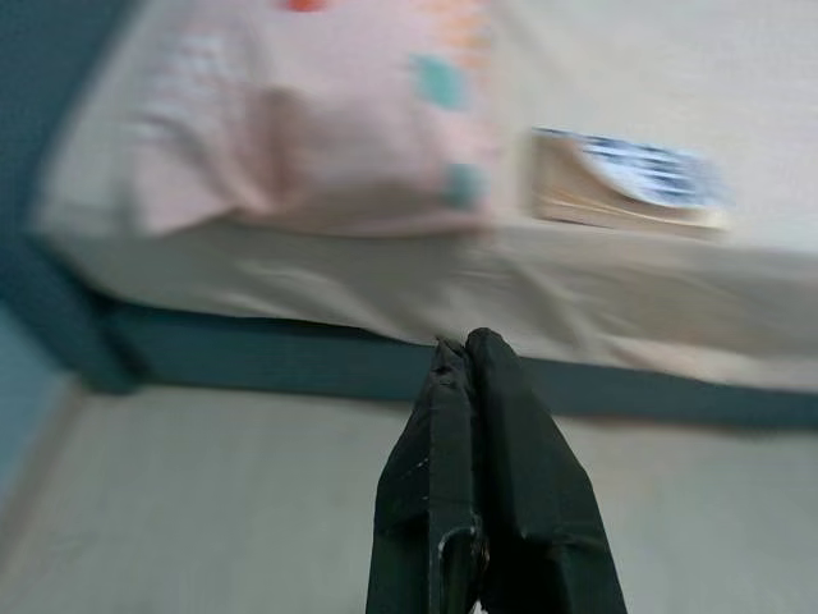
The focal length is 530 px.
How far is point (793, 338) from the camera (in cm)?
53.4
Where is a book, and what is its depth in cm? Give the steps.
Pixel: (606, 182)
Edge pixels: (534, 172), (725, 198)
Span in pixels = √((725 - 534)² + (198 - 172)²) = 193 px
Actual span ≈ 17.0 cm
Distance from the camera = focal length · actual span / span in pixels = 530 · 17.0 / 193 = 46.7 cm
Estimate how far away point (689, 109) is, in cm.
54.1
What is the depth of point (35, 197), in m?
0.521
